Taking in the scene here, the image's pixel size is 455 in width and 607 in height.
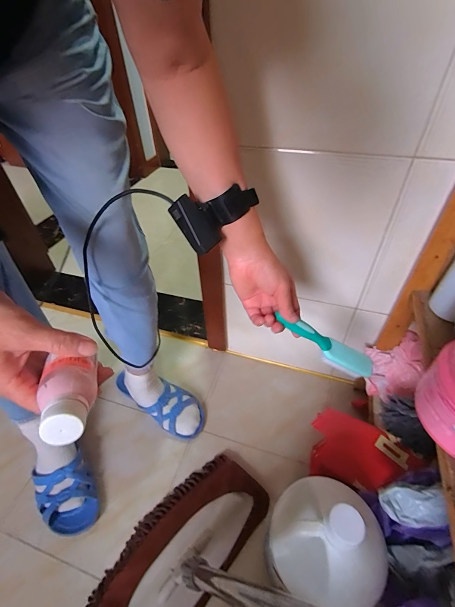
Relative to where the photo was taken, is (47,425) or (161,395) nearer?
(47,425)

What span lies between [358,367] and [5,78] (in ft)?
1.95

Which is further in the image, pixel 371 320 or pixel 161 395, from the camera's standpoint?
pixel 161 395

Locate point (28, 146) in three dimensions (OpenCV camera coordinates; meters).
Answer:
(-0.264, -0.209, 0.391)

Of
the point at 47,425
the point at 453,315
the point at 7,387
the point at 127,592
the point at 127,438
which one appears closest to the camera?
the point at 47,425

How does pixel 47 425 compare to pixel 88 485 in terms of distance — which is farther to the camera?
pixel 88 485

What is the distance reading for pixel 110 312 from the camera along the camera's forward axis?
1.781ft

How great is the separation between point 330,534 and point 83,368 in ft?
1.07

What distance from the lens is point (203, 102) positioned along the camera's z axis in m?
0.31

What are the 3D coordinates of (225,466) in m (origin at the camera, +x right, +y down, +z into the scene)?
(-0.004, 0.346, 0.626)

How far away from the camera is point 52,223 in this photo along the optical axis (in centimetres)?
145.0

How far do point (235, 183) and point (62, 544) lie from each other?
715 mm

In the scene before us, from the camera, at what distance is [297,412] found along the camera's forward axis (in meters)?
0.73

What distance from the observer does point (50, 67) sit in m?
0.35

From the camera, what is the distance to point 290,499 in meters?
0.43

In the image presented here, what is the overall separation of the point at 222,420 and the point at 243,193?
22.50 inches

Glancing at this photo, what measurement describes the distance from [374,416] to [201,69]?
0.66 meters

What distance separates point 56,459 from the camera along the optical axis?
0.62 meters

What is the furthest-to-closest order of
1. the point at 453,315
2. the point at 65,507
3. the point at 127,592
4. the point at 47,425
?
the point at 65,507, the point at 127,592, the point at 453,315, the point at 47,425

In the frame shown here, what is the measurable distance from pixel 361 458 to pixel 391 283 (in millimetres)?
314

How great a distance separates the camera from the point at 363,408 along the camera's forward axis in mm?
696

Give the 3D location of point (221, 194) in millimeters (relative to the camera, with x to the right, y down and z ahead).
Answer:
(-7, -131, 353)

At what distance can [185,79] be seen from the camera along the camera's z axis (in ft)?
0.97
